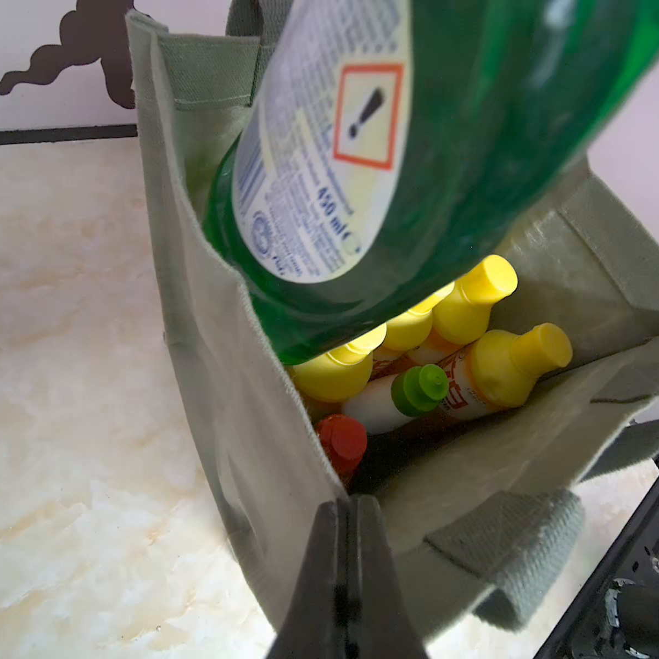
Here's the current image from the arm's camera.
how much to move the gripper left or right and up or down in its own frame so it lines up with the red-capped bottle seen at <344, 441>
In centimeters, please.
right by 0.2, then down by 5.8
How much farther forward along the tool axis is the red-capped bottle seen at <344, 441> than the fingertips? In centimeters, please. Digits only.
8.6
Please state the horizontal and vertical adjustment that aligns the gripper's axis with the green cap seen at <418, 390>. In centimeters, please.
right by 5.1, then down by 6.3
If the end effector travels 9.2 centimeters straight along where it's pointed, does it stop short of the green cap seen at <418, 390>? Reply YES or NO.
YES
